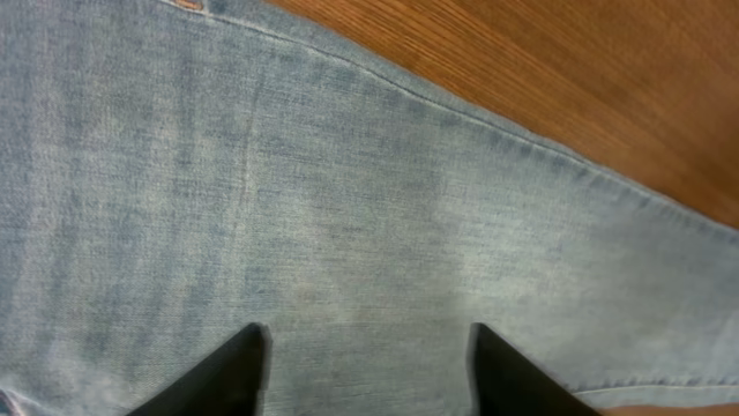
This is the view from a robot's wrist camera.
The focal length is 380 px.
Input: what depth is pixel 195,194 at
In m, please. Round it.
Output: Approx. 0.17 meters.
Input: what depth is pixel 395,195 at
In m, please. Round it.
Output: Approx. 0.21 meters.
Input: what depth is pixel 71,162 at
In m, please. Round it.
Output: Approx. 0.16 meters.
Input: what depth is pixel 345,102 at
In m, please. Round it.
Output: Approx. 0.19 meters.
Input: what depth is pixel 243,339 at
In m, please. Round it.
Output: Approx. 0.08 meters.
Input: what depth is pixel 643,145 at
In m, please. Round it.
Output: Approx. 0.26 meters.
